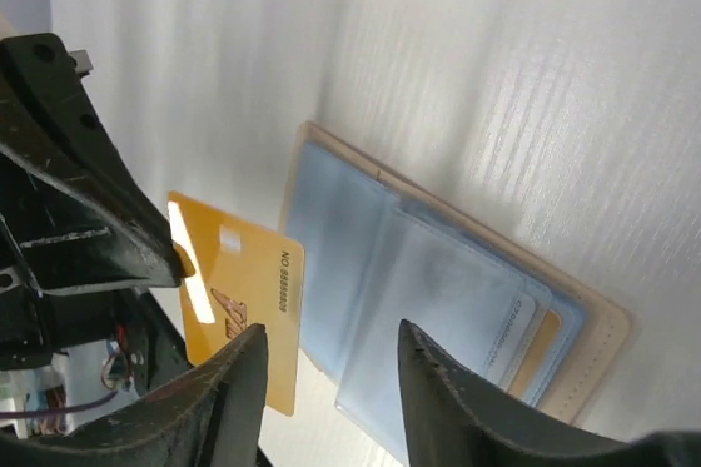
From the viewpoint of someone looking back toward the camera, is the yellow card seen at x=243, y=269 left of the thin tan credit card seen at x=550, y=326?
no

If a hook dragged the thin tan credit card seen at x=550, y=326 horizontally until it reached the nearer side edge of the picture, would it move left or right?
right

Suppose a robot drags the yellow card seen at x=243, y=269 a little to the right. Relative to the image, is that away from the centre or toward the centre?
toward the centre

